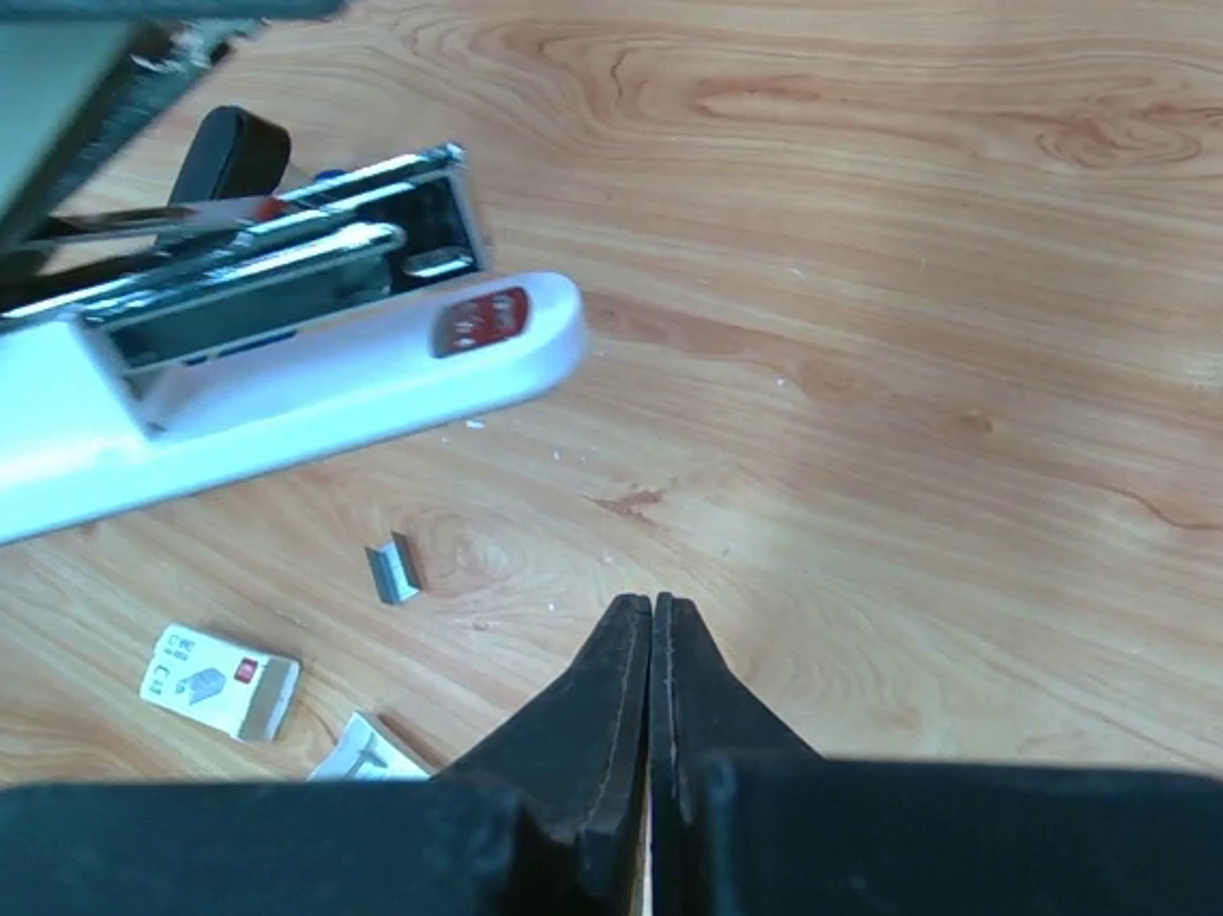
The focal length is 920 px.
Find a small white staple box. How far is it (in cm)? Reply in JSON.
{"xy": [213, 681], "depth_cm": 33.0}
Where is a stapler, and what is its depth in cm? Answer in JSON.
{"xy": [41, 387], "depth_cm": 11.9}
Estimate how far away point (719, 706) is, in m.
0.097
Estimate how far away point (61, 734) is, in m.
0.375
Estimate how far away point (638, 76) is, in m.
0.362
